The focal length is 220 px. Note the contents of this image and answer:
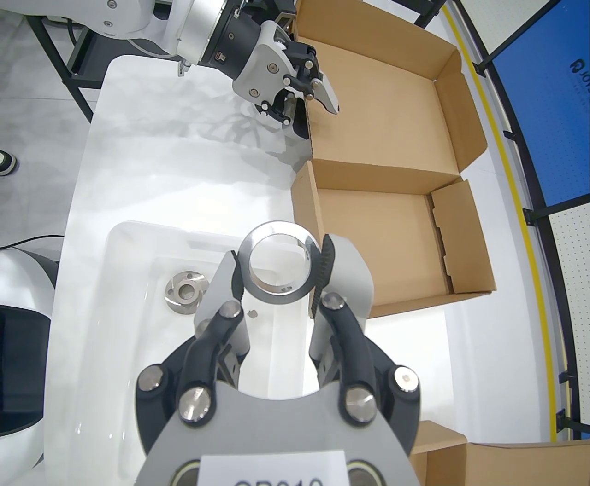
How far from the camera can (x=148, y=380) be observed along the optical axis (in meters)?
0.07

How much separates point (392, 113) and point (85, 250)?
50.6 cm

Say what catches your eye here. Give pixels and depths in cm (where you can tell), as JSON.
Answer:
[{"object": "clear tray", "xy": [120, 276]}, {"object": "white table", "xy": [139, 161], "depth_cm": 31.3}, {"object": "metal ring", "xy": [277, 295]}]

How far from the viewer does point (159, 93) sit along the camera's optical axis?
346 millimetres

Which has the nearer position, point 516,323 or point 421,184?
point 421,184

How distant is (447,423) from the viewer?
0.34 m

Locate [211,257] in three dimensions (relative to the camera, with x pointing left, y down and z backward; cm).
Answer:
(10.5, 1.9, -30.6)

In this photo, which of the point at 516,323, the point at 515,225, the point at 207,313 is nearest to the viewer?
the point at 207,313

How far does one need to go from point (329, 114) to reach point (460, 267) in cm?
35.5

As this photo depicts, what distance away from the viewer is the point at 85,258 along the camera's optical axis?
268mm

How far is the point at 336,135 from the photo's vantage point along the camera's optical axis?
321mm

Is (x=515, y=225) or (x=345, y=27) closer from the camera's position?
(x=345, y=27)

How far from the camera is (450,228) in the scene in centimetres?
40.5

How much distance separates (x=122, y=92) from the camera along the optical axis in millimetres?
328

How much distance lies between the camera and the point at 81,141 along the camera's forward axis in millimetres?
852

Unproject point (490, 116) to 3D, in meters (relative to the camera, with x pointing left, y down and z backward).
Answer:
(-1.761, -1.124, -1.723)

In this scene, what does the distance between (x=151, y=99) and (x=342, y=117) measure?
1.010 ft

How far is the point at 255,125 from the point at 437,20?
9.731 feet
